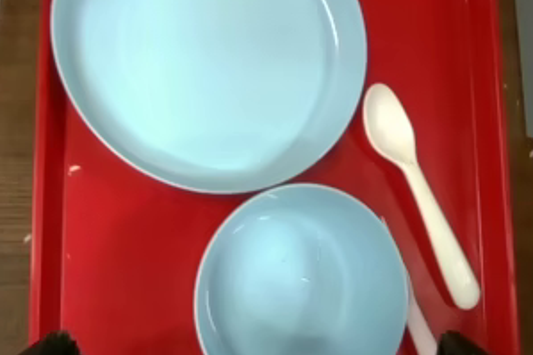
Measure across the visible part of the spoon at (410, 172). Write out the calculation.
Real size ≈ 15.6 cm
Opposite edges: (369, 89), (476, 303)
Apparent size = √((476 - 369)² + (303 - 89)²) = 239 px
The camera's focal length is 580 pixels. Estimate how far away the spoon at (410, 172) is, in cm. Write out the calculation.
Distance = focal length · real size / apparent size = 580 · 15.6 / 239 = 37.9 cm
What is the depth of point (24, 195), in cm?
30.9
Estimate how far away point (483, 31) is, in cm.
41.0
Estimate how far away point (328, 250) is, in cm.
34.3
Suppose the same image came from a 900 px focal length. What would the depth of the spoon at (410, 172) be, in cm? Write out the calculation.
Distance = focal length · real size / apparent size = 900 · 15.6 / 239 = 58.7 cm
